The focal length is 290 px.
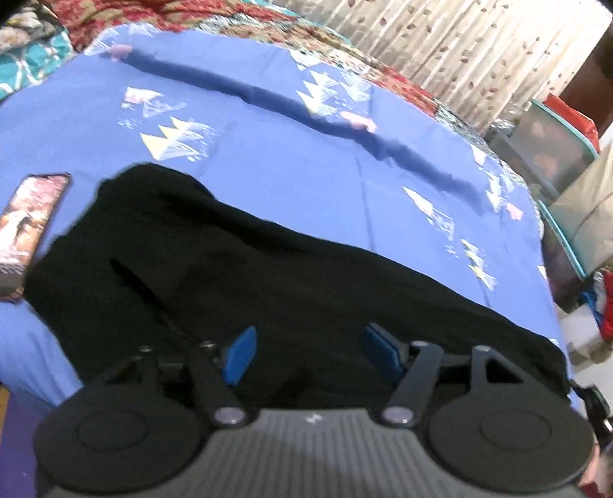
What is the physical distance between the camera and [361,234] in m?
0.385

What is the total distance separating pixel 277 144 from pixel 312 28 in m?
0.742

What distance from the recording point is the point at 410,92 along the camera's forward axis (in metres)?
0.761

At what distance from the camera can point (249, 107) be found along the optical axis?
0.476 m

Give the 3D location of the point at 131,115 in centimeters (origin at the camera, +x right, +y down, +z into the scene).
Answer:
(-27.2, -21.7, 31.7)

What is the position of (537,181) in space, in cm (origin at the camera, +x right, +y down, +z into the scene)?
(90.1, -32.8, 85.5)

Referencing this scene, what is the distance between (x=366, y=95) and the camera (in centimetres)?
56.1

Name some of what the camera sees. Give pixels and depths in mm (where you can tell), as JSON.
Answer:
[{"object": "storage bin", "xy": [552, 141]}, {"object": "blue patterned bedsheet", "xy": [267, 153], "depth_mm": 403}, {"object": "phone", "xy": [30, 226]}, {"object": "red quilt", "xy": [114, 15]}]

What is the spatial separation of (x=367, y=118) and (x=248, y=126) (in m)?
0.264

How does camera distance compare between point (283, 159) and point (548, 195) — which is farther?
point (548, 195)

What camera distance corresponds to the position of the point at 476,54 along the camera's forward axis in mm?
915

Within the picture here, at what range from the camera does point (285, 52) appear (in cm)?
51.3

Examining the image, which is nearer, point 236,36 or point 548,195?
point 236,36

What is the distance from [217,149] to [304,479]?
39.0 cm

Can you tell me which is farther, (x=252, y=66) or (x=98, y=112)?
(x=252, y=66)

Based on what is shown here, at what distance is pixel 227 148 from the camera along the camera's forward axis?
1.192 feet

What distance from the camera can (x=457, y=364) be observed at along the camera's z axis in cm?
8.1

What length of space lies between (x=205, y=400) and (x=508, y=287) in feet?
2.089
